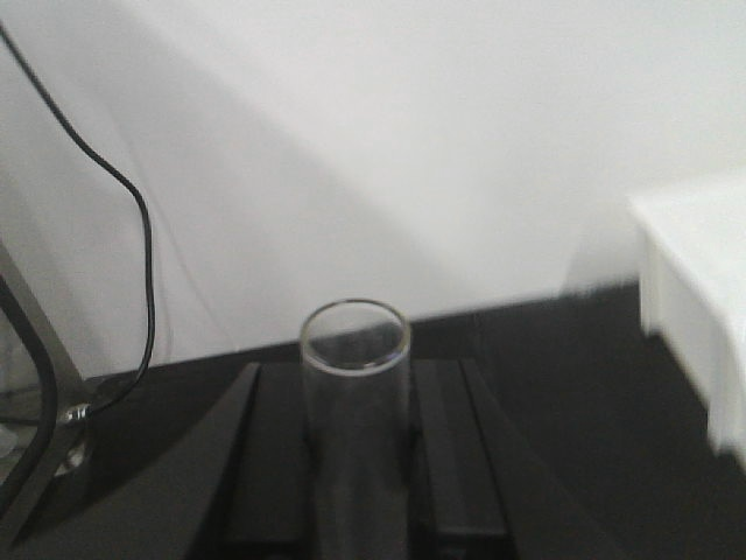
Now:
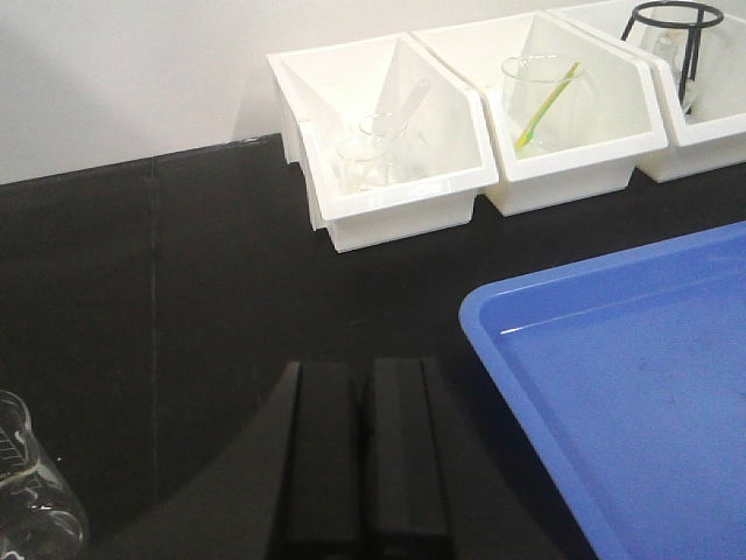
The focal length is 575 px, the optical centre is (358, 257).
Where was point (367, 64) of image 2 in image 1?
out of view
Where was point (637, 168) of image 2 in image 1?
out of view
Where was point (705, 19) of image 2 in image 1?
out of view
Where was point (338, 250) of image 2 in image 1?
out of view
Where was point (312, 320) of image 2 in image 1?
out of view
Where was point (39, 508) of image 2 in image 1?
out of view
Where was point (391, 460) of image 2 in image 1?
on the gripper
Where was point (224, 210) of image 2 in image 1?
[572, 392]
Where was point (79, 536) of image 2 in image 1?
out of view
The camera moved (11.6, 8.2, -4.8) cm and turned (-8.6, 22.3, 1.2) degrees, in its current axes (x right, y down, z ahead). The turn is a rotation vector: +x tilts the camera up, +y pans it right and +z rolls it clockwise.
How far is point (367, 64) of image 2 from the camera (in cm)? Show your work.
Same point in image 1: out of view, so can't triangulate
Depth by eye ≈ 62.7 cm
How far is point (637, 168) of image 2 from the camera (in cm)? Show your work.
Same point in image 1: out of view, so can't triangulate
Depth by eye ≈ 58.0 cm
